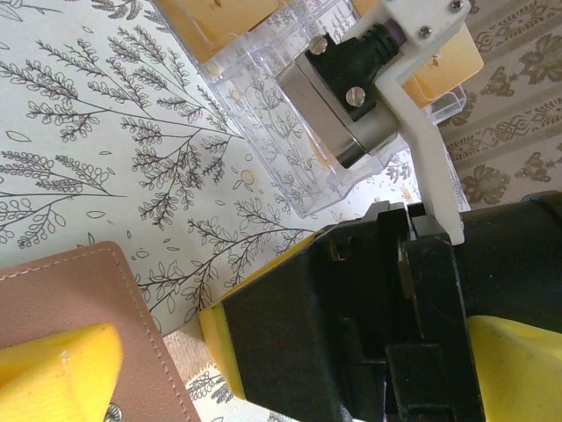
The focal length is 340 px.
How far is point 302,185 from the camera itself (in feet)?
0.760

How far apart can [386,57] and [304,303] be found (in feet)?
0.246

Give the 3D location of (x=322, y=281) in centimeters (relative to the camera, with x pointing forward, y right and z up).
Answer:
(10.6, 1.2, -2.2)

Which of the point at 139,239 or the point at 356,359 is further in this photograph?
the point at 139,239

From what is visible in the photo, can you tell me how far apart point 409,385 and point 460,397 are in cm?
1.0

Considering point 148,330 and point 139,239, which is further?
point 139,239

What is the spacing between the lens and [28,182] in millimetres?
119

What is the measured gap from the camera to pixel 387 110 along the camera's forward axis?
0.100 metres

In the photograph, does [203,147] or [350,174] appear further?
[350,174]

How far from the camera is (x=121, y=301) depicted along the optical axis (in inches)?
4.64

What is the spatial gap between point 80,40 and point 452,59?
0.696 ft

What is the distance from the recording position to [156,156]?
0.522 ft

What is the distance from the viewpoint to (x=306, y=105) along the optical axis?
106mm

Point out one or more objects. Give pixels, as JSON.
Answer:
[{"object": "clear plastic tray", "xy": [290, 168]}]

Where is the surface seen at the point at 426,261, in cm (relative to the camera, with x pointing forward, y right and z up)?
(7.3, 3.1, -1.1)

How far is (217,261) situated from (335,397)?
84mm

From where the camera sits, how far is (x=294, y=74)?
0.104 m

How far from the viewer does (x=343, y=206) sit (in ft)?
0.866
